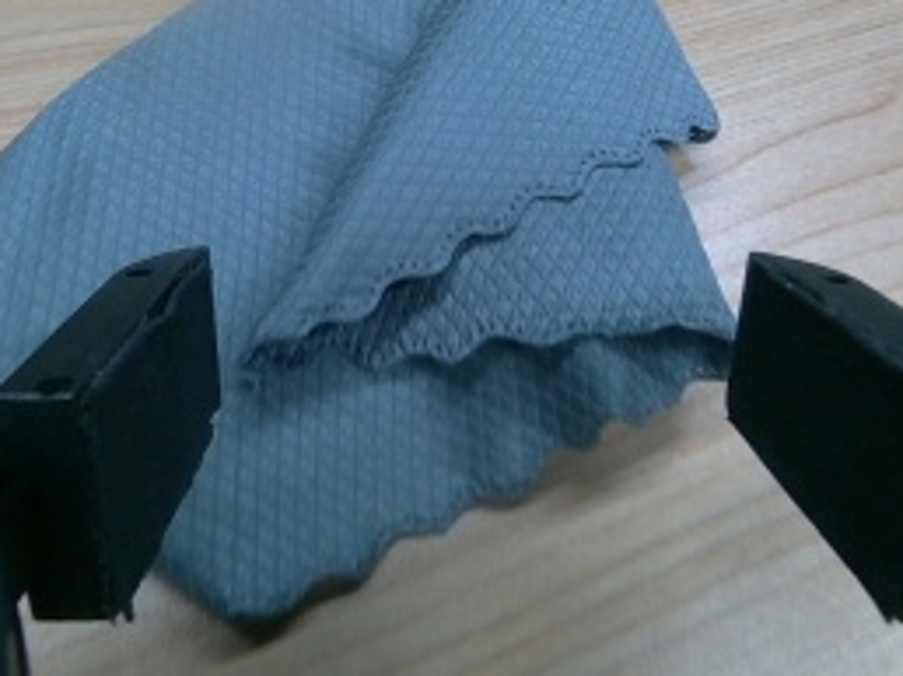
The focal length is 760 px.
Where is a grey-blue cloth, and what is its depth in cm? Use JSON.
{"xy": [390, 124], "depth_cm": 13.2}
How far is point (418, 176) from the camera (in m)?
0.13
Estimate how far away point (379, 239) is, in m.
0.12
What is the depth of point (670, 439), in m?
0.13
